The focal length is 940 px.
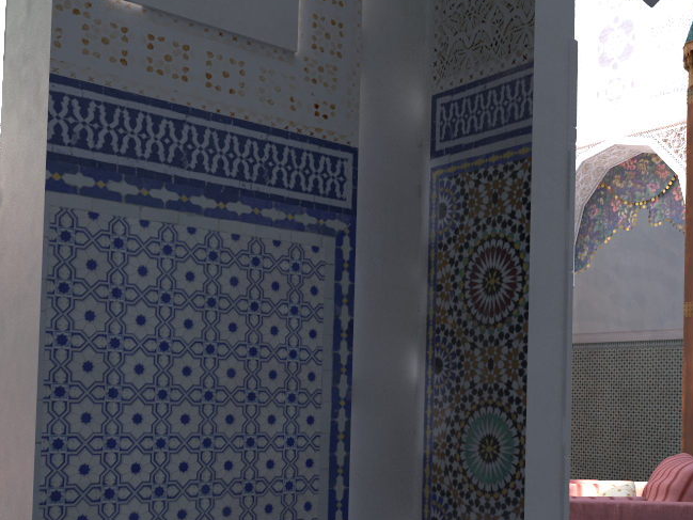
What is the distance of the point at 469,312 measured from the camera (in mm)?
1310

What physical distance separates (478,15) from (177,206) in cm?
52

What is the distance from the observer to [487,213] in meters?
1.30

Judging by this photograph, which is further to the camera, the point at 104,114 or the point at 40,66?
the point at 104,114

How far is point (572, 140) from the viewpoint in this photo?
1.17m

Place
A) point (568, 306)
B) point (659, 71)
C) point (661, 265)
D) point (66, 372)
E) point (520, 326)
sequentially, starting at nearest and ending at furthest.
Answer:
point (66, 372), point (568, 306), point (520, 326), point (659, 71), point (661, 265)

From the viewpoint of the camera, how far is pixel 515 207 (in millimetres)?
1261

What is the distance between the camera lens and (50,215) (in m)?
1.08

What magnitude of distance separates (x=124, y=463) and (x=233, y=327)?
0.22 meters

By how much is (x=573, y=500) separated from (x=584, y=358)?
553 cm

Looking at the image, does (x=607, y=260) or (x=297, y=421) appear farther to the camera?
(x=607, y=260)

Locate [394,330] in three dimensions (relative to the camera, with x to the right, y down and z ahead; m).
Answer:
(0.07, 0.10, 1.36)

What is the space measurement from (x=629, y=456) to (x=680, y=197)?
3.18 meters

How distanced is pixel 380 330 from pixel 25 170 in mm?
554

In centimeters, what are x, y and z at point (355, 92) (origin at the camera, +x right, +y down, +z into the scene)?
(1, -23, 135)

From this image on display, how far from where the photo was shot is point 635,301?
7.85 meters

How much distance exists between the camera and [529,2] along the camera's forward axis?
129 cm

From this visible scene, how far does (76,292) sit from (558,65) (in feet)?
2.09

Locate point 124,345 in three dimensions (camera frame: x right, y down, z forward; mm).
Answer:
(-257, 101, 1109)

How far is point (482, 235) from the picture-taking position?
4.29ft

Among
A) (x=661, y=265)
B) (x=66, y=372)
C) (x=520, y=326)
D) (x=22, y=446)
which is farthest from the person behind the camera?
(x=661, y=265)

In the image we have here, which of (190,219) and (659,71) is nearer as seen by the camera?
(190,219)

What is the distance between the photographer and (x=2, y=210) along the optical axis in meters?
1.03
